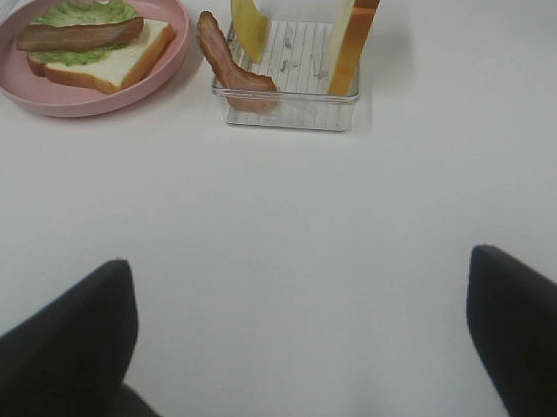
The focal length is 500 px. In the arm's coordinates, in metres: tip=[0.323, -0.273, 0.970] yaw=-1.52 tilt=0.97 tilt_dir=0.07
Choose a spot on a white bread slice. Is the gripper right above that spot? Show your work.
White bread slice: at (128, 64)
Where the gripper would land: below the image
Offset right in the image: about -0.163 m
Offset up in the image: about 0.323 m
Image right, in the arm's axes = (cos(yaw), sin(yaw)) = (cos(-1.52), sin(-1.52)) = (0.051, -0.999)
Image up, in the arm's axes = (-sin(yaw), cos(yaw)) = (0.999, 0.051)
Move = offset right * image right + offset up * image up = -0.163 * (0.051, -0.999) + 0.323 * (0.999, 0.051) = (0.314, 0.179) m
New position = tip + move = (0.323, -0.273) + (0.314, 0.179) = (0.637, -0.094) m
Length of the move = sqrt(0.314^2 + 0.179^2) = 0.361 m
Lined up (within 0.02 m)? 0.361 >= 0.02, so no
